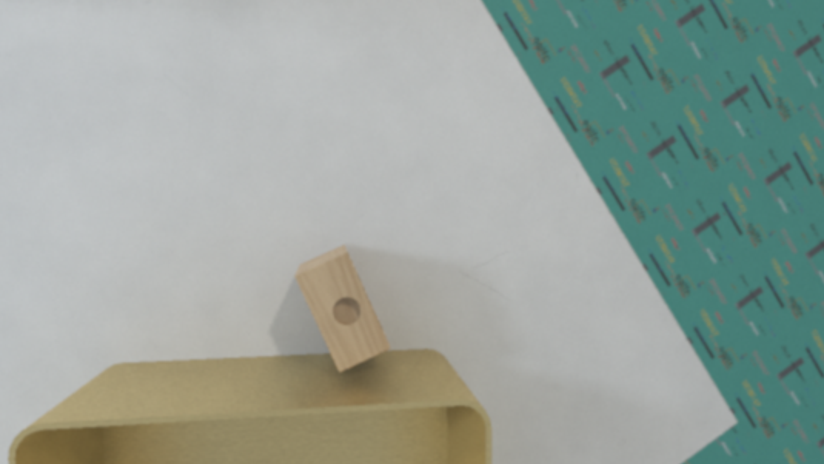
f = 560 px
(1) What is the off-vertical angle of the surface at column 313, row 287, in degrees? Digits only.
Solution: 90
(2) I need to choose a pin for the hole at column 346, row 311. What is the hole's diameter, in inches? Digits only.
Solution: 0.6
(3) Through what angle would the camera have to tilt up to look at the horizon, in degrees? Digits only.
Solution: 81
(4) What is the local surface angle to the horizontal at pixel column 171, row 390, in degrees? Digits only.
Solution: 90
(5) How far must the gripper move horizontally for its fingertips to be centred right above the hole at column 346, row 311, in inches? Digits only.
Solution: 0.7
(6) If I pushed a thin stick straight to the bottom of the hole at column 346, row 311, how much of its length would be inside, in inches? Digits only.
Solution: 0.3
